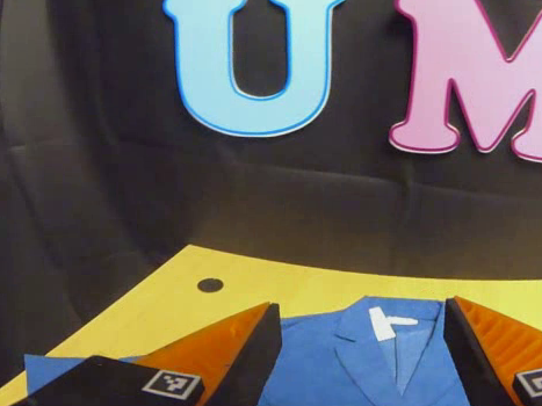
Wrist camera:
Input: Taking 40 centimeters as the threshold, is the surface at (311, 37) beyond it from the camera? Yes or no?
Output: yes
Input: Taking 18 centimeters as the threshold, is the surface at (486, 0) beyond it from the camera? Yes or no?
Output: yes
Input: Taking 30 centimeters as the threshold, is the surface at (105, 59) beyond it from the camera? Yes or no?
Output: yes
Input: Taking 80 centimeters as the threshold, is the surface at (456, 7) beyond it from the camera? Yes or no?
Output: no
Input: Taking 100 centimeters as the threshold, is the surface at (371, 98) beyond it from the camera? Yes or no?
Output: no
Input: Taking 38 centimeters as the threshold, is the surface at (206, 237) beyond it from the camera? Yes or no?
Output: yes
